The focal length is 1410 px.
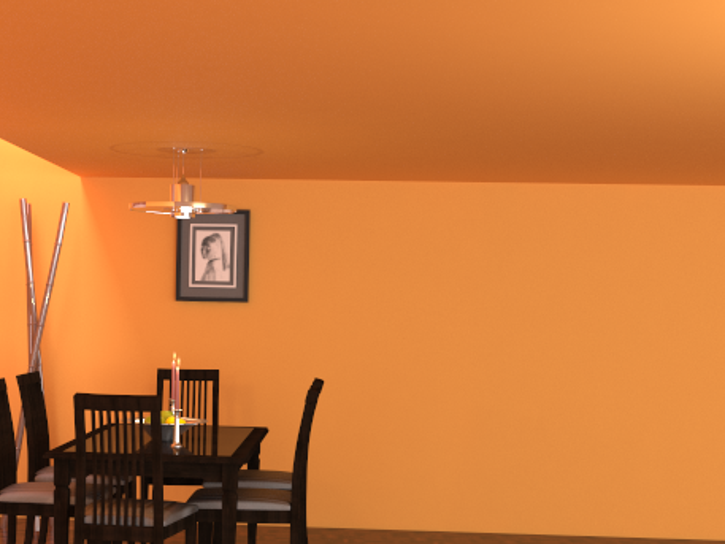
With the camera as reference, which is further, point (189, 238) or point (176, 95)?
point (189, 238)

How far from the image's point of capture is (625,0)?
2902 millimetres

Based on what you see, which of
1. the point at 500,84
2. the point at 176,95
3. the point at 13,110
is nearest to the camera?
the point at 500,84

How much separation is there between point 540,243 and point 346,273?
0.95 meters

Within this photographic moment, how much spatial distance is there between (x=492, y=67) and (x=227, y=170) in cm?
299

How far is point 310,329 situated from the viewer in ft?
22.8

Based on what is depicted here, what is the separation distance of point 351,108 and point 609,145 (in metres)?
1.31

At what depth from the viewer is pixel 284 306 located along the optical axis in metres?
6.94

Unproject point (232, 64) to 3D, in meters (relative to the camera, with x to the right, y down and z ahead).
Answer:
(-0.34, -0.54, 3.67)

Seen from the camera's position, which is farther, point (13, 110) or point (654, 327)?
point (654, 327)

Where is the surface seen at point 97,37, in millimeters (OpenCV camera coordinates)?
(-625, -553, 3315)

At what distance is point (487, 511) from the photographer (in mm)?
6917

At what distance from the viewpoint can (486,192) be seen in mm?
6956

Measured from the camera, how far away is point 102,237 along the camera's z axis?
22.8 ft

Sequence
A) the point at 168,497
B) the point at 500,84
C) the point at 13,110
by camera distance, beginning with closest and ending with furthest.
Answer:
the point at 500,84 < the point at 13,110 < the point at 168,497

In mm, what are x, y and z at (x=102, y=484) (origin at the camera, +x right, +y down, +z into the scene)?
(-834, 681, 4437)

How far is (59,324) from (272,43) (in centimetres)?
386

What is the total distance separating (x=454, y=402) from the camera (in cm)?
693

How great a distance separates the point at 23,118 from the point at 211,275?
2259 mm

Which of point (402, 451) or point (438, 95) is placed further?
point (402, 451)

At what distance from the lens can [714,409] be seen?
694 centimetres

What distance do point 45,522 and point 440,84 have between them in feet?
9.17

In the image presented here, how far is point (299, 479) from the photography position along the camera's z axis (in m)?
4.90
